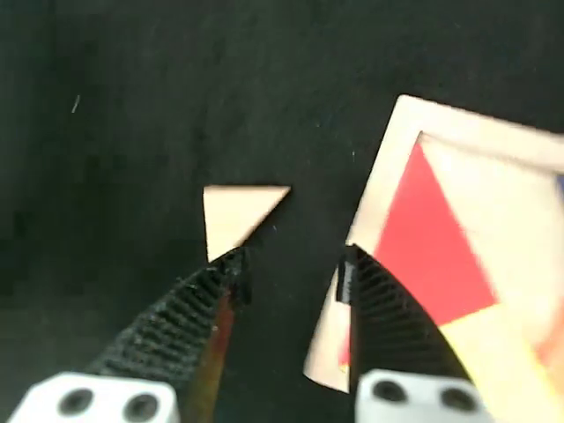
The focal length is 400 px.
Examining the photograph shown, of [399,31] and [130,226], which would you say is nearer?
[399,31]

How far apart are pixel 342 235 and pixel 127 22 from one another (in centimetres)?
12.6

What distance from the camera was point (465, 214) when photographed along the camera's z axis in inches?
6.19

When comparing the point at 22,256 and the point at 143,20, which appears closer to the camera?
the point at 143,20

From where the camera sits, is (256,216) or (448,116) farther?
(256,216)

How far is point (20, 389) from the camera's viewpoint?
0.685ft

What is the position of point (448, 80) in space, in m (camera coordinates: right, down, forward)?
(0.064, -0.046, 0.150)

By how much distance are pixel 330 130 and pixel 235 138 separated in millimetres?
39

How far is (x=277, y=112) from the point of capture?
0.534 ft

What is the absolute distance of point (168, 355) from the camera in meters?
0.09

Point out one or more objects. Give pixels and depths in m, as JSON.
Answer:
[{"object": "tan triangle", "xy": [236, 211], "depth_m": 0.172}, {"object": "wooden tray", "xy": [458, 122], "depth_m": 0.147}]

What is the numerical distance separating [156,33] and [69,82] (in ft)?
0.15

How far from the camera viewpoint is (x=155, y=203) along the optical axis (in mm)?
177

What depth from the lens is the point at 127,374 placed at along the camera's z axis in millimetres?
80

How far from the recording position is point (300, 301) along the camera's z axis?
176 millimetres

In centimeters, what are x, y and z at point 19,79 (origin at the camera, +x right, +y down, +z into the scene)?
(-11.3, -5.5, 17.6)

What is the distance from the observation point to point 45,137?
0.588 feet

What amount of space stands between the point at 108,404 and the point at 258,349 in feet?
0.39
